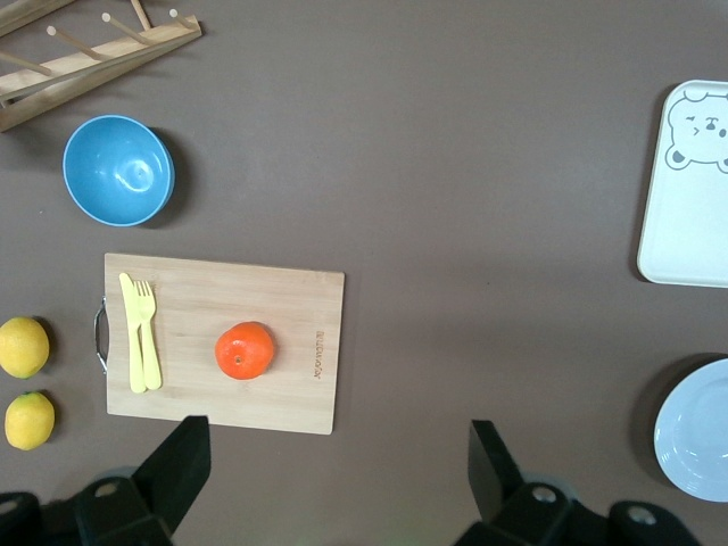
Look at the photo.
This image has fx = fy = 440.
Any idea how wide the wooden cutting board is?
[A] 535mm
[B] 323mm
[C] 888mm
B
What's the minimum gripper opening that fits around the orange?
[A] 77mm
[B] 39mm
A
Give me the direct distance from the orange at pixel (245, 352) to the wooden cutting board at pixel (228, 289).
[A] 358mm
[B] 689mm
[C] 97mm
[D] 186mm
C
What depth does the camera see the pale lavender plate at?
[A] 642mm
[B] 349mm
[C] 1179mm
A
